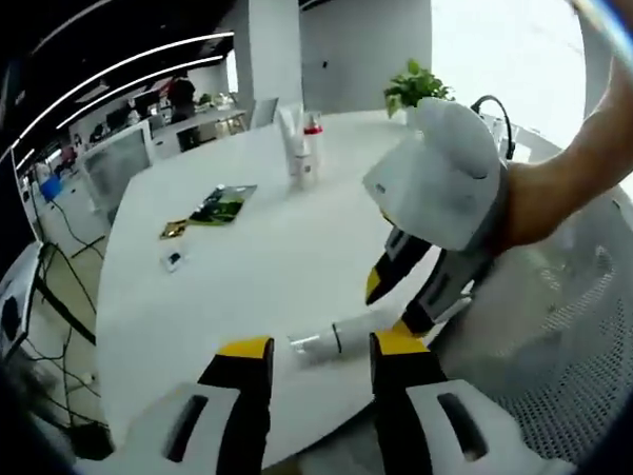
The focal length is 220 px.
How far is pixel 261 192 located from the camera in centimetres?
49.3

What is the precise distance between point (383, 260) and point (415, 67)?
1148 millimetres

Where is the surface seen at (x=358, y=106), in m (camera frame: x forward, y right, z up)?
(2.643, 0.561, 1.782)

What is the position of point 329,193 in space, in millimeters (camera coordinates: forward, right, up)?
(467, 26, 94)

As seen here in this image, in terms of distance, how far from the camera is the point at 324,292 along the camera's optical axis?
0.28 metres

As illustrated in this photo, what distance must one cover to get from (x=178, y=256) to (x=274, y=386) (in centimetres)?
27.5

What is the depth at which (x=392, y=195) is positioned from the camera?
108 mm

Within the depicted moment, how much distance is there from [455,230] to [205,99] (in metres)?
6.04

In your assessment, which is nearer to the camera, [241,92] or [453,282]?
[453,282]

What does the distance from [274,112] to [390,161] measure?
6.683ft

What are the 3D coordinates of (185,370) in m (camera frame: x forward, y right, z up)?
(0.194, -0.154, -0.155)

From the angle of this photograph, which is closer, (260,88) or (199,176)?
(199,176)

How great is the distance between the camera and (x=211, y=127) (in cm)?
390.2

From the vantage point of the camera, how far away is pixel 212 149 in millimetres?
863

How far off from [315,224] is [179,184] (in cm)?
48.8

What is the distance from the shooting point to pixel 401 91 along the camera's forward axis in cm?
87.6

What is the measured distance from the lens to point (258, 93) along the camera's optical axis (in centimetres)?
228.7

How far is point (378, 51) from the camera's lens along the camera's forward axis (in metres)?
1.97

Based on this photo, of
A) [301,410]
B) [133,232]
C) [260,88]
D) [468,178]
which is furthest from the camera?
[260,88]

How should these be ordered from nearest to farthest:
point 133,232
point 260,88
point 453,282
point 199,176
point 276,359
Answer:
point 453,282
point 276,359
point 133,232
point 199,176
point 260,88

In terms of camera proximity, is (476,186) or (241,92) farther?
(241,92)

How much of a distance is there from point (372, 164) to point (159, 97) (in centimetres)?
490.0

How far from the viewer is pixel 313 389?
18.5 cm
